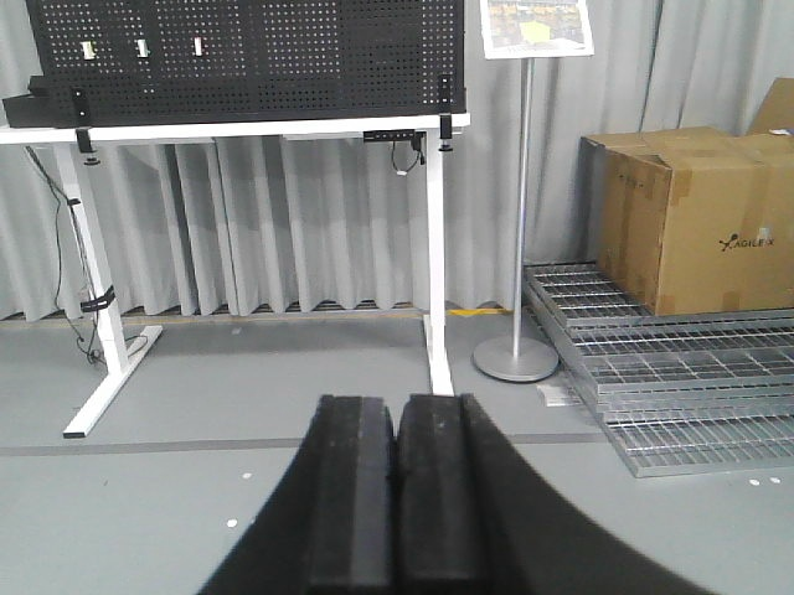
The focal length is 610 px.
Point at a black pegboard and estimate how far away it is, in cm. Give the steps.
Pixel: (282, 58)
Edge pixels: (41, 62), (463, 62)
Apparent size = 463 − 41 = 422 px
Actual size ≈ 98.7 cm
Distance from the camera = focal length × actual size / apparent size = 610 × 98.7 / 422 = 142.7 cm
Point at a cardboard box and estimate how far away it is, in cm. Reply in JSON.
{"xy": [699, 228], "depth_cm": 176.1}
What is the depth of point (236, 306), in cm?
241.1
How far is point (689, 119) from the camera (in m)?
2.34
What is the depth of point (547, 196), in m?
2.45
